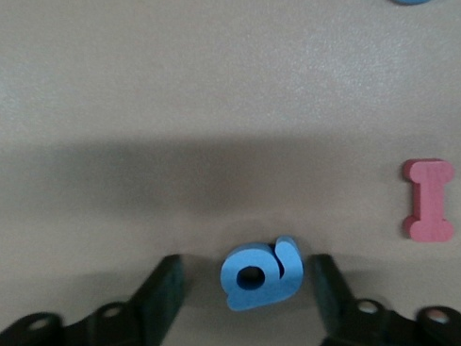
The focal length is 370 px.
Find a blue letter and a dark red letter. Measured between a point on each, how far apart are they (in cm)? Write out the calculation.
Blue letter: at (262, 272), depth ≈ 14.8 cm
Dark red letter: at (428, 198), depth ≈ 14.1 cm
Difference across the image ≈ 7.2 cm
Depth difference = 14.8 − 14.1 = 0.7 cm
Distance = √(difference across the image² + depth difference²) = √(7.2² + 0.7²) = 7.2 cm
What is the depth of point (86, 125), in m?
0.145
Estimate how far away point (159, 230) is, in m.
0.148
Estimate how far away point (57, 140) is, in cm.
14.6
